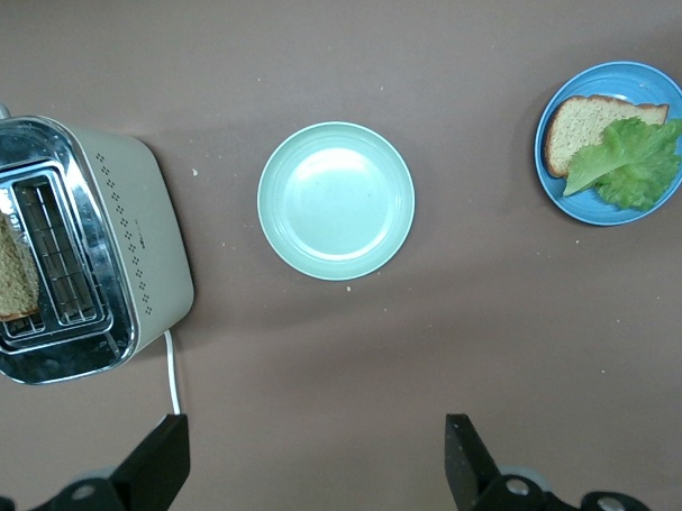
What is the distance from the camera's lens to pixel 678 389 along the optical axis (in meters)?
0.605

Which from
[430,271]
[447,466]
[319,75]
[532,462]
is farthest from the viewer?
[532,462]

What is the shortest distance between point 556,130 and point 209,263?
1.572 ft

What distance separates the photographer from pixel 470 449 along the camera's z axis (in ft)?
0.400

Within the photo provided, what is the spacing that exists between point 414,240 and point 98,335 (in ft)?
1.249

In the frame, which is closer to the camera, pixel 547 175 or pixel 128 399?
pixel 547 175

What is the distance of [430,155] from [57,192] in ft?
1.363

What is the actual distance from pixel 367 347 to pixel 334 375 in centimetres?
6.3

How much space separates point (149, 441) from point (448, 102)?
1.737ft

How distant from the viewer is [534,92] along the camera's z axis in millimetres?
550

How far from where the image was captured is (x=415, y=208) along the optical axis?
0.574 m

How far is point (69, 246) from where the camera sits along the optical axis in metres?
0.409

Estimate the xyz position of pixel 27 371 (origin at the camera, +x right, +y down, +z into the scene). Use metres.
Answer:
(-0.305, 0.113, 0.423)

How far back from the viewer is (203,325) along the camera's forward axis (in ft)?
1.977

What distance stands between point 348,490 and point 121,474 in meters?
0.602

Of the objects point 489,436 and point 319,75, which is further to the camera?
point 489,436

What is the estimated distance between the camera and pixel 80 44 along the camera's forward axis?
548 mm

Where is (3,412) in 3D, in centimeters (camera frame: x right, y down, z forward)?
(-48.6, 22.7, 62.7)

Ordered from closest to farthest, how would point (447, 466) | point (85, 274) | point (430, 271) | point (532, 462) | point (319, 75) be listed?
1. point (447, 466)
2. point (85, 274)
3. point (319, 75)
4. point (430, 271)
5. point (532, 462)

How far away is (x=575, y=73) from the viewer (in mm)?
546

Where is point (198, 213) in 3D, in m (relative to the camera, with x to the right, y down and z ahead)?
(-0.189, -0.055, 0.579)

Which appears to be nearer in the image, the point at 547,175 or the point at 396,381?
the point at 547,175

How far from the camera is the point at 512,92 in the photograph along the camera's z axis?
0.550 meters
